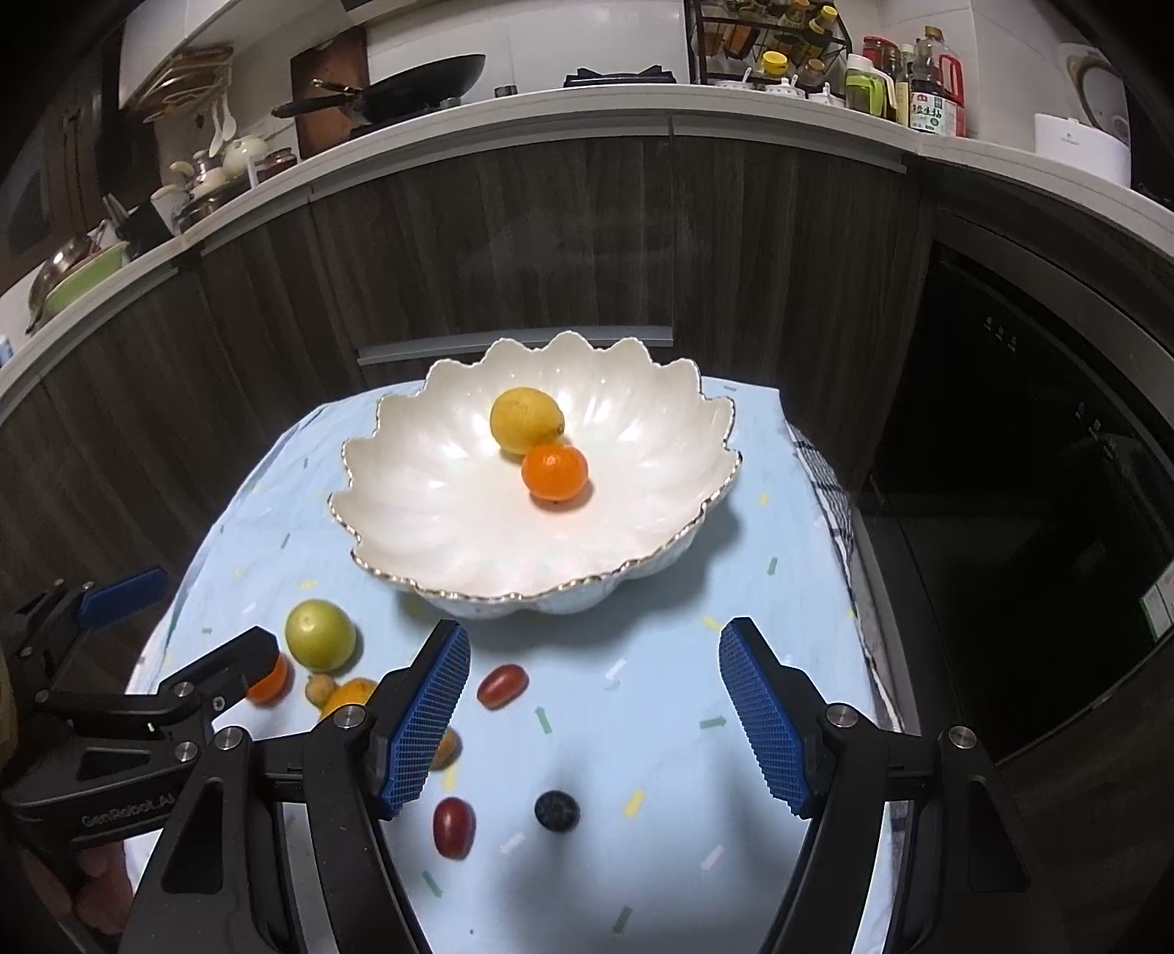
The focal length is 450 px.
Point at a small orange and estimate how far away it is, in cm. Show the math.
Pixel: (556, 475)
Endpoints: (521, 472), (588, 472)
Span in the image = 588 − 521 = 67 px
Actual span ≈ 4.7 cm
Depth = focal length × actual span ÷ span in the image = 450 × 4.7 ÷ 67 = 31.6 cm
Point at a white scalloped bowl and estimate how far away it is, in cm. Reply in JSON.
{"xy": [410, 492], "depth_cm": 33.7}
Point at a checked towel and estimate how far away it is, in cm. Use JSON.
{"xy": [829, 492], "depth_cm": 32.5}
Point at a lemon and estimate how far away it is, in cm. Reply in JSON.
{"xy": [526, 418], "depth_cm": 33.5}
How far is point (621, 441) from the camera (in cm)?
37.5
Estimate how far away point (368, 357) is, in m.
0.75
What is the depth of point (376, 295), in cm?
65.8
